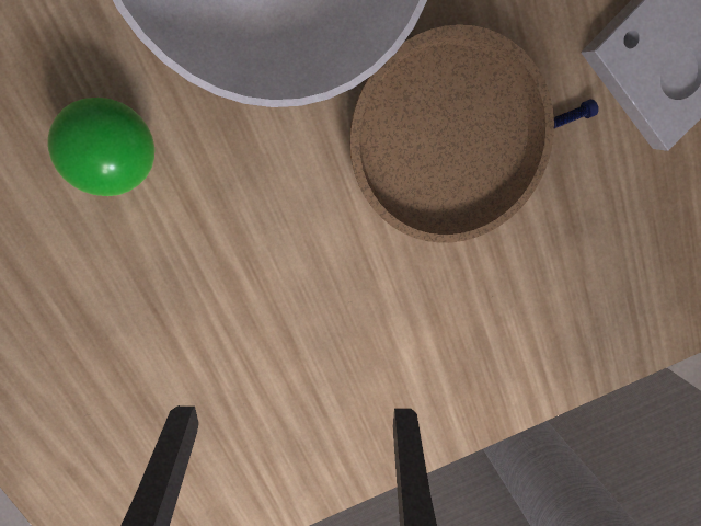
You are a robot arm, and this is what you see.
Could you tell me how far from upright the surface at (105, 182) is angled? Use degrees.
~50 deg
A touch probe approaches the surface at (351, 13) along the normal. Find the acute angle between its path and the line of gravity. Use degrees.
~34 deg
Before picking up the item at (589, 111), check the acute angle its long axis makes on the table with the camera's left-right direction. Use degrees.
~21 deg
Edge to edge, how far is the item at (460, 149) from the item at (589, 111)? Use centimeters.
~0.7cm
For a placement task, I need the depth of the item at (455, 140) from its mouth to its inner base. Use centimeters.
~1.3cm
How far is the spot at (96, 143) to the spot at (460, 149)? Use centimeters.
~17.4cm
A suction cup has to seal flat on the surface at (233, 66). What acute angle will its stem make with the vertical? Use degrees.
~48 deg
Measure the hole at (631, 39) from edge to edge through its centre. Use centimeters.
~0.9cm
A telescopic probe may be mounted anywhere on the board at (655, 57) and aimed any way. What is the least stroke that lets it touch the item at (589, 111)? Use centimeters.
~1.2cm
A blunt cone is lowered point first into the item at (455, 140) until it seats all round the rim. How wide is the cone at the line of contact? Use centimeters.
~9.7cm
